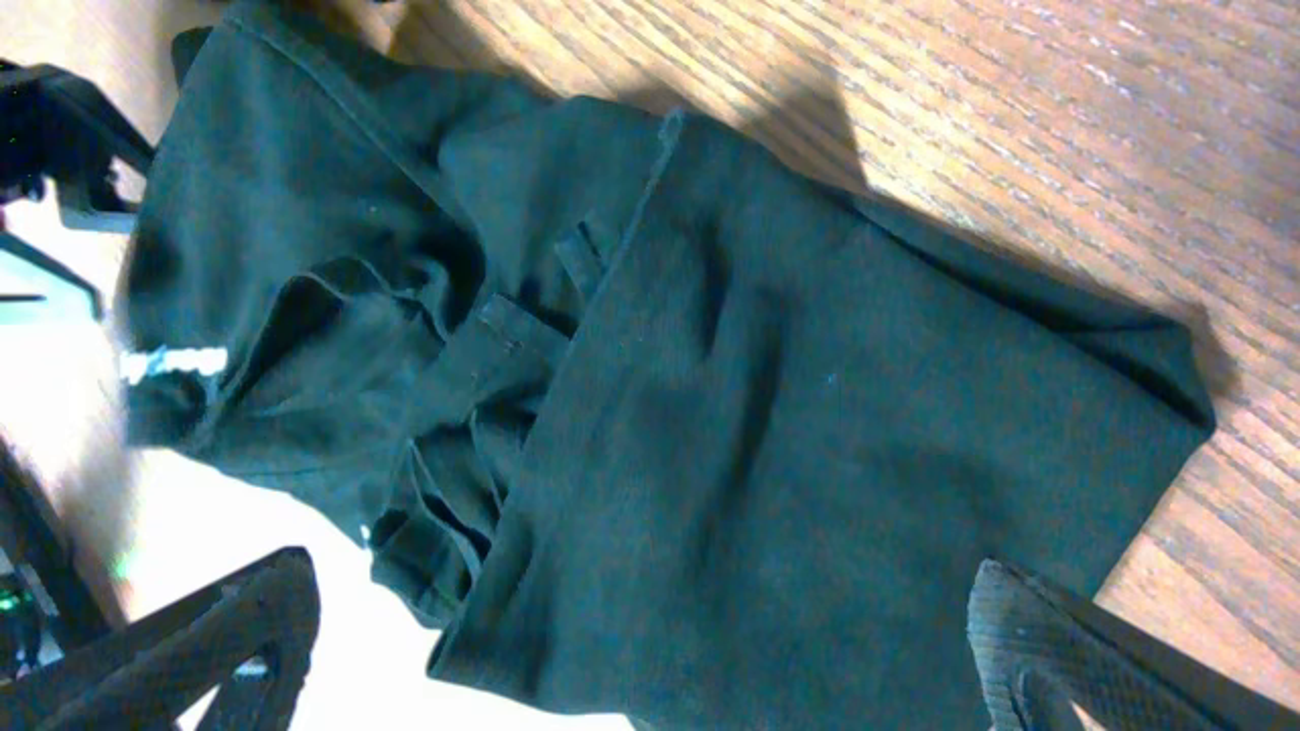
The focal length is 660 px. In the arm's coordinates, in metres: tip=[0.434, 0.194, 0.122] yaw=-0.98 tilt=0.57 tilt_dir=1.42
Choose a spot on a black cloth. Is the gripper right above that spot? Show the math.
Black cloth: pixel (683, 409)
Going straight down, the gripper lands at: (816, 454)
Error right in the picture ~ -0.036 m
Error up in the picture ~ 0.015 m
Picture right, in the arm's axes = (cos(yaw), sin(yaw)) = (cos(-0.98), sin(-0.98)) = (0.557, -0.830)
Picture up, in the arm's axes = (-sin(yaw), cos(yaw)) = (0.830, 0.557)
Move = error right * picture right + error up * picture up = -0.036 * (0.557, -0.830) + 0.015 * (0.830, 0.557) = (-0.008, 0.038) m
New position = tip + move = (0.434, 0.194) + (-0.008, 0.038) = (0.426, 0.232) m
Length of the move = sqrt((-0.008)**2 + 0.038**2) = 0.039 m
Lined up (within 0.02 m)? 0.039 >= 0.02, so no
